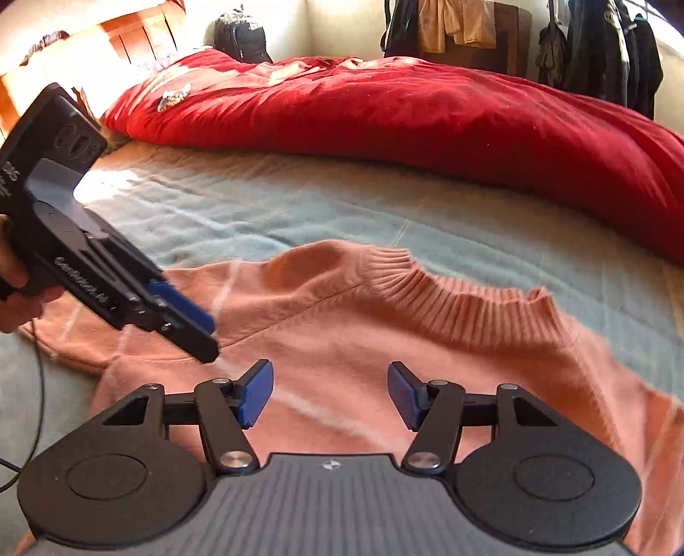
nearer the camera? pixel (325, 172) or the red duvet located at (427, 116)
1. the red duvet located at (427, 116)
2. pixel (325, 172)
=> 1. the red duvet located at (427, 116)
Pixel (418, 409) — depth?
1. 9.5 centimeters
2. 18.3 centimeters
=> 1. 9.5 centimeters
Checking: how far is pixel (497, 198) from my camera right now?
1. 64.6 centimeters
2. 19.6 centimeters
3. 35.5 centimeters
4. 10.8 centimeters
=> 3. 35.5 centimeters
Find which of pixel (136, 227) and pixel (311, 368) lies farther from the camera.
1. pixel (136, 227)
2. pixel (311, 368)
=> 1. pixel (136, 227)
I'd like the distance from the camera to pixel (556, 218).
1. 32.2 centimeters
2. 45.4 centimeters
3. 22.9 centimeters
4. 63.8 centimeters
=> 1. 32.2 centimeters
What depth does the camera see pixel (100, 118) at?
1. 281.2 centimeters
2. 123.3 centimeters
3. 186.2 centimeters
4. 81.7 centimeters
=> 4. 81.7 centimeters
Pixel (100, 118) from pixel (136, 227), distance?
1. 44.3 centimeters
2. 88.7 centimeters
=> 2. 88.7 centimeters
